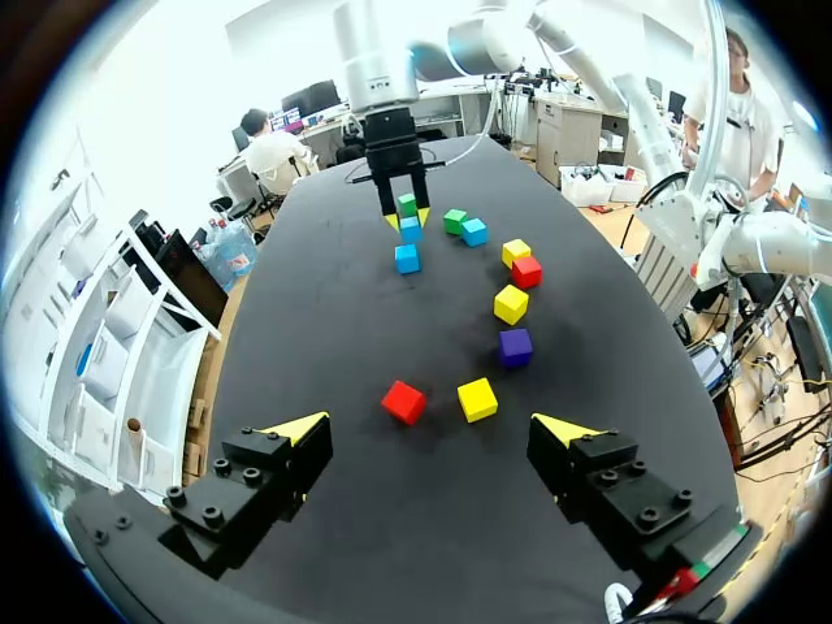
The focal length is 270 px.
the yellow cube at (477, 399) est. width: 3 cm
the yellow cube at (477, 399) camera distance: 25 cm
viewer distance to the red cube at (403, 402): 25 cm
